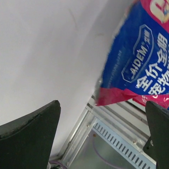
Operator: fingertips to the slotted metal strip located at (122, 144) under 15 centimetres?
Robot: No.
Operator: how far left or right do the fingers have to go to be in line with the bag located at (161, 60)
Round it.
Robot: Right by 7 centimetres.
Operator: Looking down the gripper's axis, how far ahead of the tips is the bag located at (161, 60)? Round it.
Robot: 6 centimetres.
